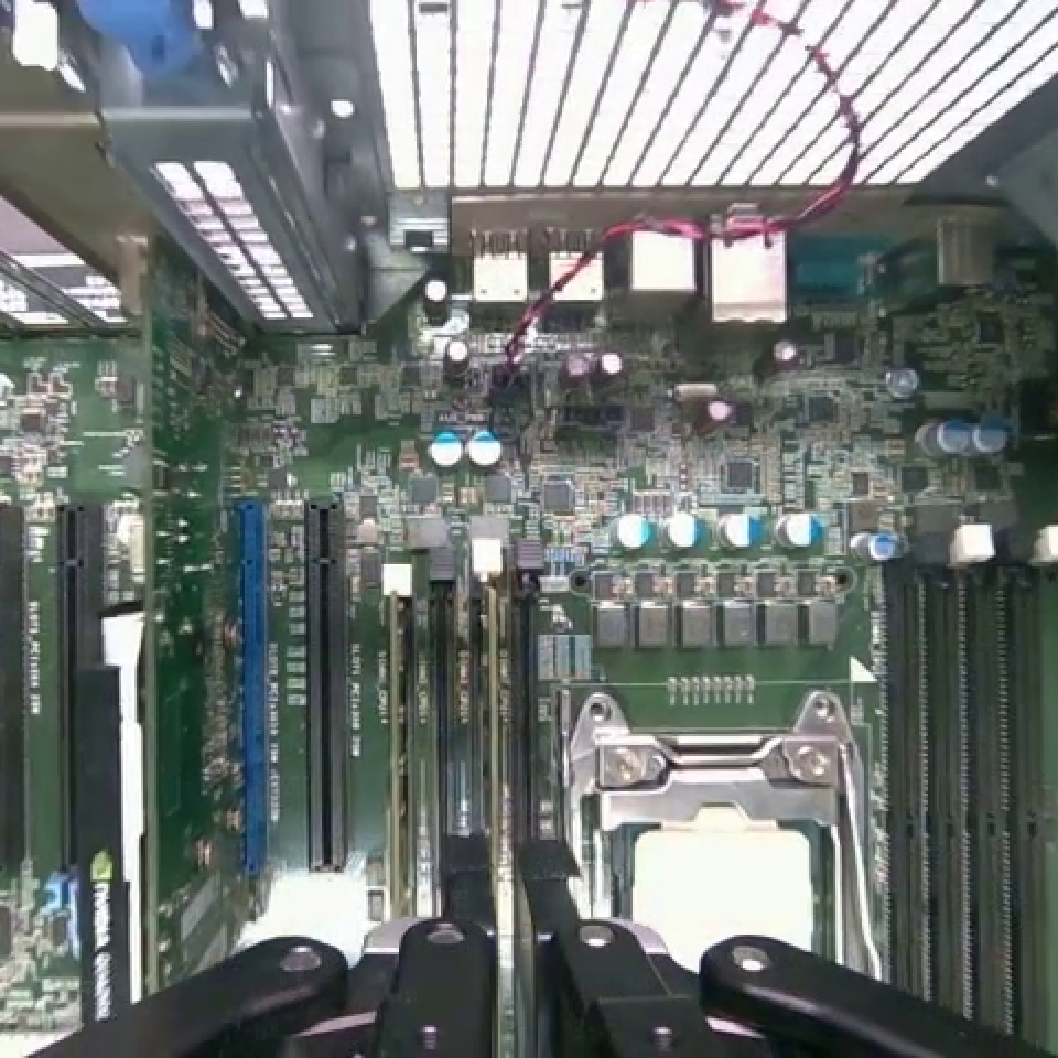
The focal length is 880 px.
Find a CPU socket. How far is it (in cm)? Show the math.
Position in the image: (717, 862)
Edges: (569, 833), (862, 833)
Span in pixels = 862 - 569 = 293 px
Real span ≈ 7.2 cm
Depth = focal length × real span / span in pixels = 880 × 7.2 / 293 = 21.6 cm
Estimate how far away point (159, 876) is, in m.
0.150
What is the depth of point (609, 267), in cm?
20.4
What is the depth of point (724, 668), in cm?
21.9
